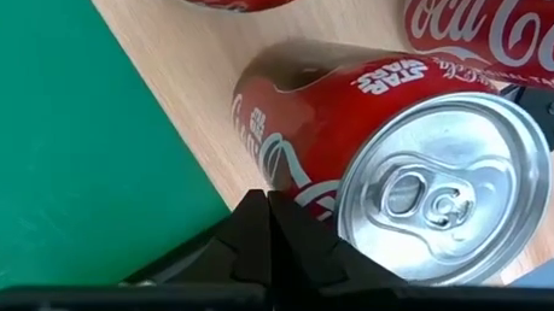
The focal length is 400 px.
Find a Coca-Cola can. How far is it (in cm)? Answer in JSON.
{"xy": [384, 134], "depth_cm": 9.0}
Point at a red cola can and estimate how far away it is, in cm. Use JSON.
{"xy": [507, 1], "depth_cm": 12.7}
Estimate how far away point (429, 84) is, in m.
0.093
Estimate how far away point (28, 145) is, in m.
0.196
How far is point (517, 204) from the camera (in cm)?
10.5
